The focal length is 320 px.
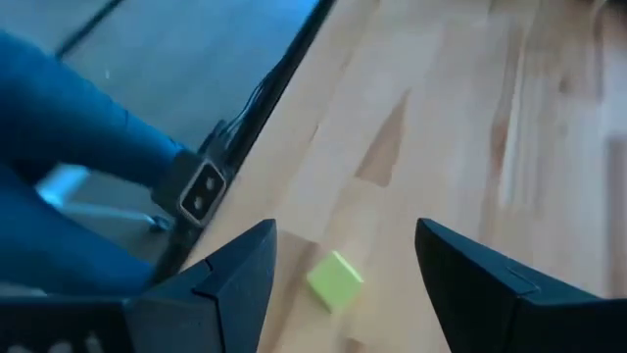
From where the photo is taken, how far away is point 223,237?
267 mm

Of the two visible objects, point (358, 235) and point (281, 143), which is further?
point (281, 143)

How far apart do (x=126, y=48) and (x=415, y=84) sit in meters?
1.578

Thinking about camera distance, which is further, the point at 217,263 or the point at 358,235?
the point at 358,235

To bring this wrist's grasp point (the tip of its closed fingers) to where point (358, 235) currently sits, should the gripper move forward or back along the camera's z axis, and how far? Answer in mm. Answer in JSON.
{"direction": "forward", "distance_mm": 158}

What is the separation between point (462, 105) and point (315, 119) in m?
0.155

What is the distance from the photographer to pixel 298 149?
30.7cm

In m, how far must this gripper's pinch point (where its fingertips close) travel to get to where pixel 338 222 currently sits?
0.165

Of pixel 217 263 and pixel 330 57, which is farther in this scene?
pixel 330 57

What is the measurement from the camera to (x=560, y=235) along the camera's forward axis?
26.6 centimetres

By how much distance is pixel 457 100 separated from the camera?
1.099 feet

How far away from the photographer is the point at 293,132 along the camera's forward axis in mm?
316

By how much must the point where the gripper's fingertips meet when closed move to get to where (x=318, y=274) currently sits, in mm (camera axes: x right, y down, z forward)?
(-11, 49, 114)

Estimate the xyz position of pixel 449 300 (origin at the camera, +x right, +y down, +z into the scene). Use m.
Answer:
(0.035, 0.033, 0.084)

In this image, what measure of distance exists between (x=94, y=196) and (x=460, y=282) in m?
1.266

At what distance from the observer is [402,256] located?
0.260m

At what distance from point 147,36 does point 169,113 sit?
0.512 metres

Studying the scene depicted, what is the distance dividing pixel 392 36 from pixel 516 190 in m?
0.224

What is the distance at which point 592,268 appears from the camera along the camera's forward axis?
0.834 feet

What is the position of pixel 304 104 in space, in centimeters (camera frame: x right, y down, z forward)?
(-1.6, -7.6, 33.3)

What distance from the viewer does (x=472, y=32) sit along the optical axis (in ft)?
1.257

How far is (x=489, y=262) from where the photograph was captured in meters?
0.074

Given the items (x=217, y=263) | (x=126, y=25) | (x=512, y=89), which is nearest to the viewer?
(x=217, y=263)

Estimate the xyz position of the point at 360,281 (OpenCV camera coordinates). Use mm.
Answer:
(28, 73, 221)

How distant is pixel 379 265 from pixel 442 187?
9.3 centimetres

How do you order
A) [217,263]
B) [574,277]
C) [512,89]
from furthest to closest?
1. [512,89]
2. [574,277]
3. [217,263]

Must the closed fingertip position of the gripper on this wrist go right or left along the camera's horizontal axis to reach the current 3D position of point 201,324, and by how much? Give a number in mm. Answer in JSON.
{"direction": "left", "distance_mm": 30}
